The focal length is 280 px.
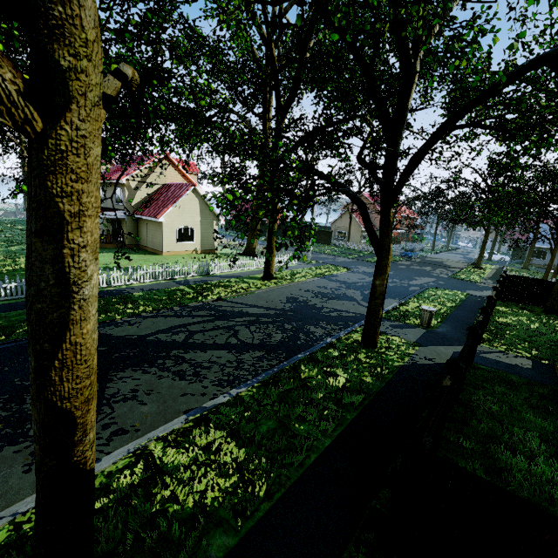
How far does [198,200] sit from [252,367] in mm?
21497

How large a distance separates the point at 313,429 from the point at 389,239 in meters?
7.24

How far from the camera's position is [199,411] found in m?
6.98

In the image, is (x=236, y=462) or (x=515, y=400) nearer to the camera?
(x=236, y=462)

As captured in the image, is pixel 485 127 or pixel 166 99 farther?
pixel 166 99

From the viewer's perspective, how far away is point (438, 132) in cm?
762

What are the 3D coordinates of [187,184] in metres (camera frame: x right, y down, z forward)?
(-8.69, -8.94, 26.36)

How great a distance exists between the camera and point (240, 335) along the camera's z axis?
11453 millimetres

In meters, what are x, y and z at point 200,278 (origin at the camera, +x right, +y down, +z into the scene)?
(-5.41, -0.03, 19.14)

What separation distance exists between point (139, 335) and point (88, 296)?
359 inches

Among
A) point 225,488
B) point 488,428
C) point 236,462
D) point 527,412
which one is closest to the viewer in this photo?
point 225,488

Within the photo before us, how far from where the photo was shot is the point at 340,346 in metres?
11.1

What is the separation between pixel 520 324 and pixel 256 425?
1664 cm

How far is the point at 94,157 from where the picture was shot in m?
2.43

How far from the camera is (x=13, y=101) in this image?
2.00m

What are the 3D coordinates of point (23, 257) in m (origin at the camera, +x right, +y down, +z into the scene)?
(-18.25, -1.53, 19.97)

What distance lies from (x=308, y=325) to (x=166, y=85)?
10.3 metres

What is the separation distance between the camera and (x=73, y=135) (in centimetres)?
223

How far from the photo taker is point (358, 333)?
1275 cm

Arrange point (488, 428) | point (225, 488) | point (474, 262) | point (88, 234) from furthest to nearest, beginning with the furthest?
point (474, 262) → point (488, 428) → point (225, 488) → point (88, 234)

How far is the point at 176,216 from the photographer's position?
2545cm

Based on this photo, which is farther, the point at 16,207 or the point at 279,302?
the point at 16,207

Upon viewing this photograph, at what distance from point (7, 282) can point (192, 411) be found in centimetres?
1160
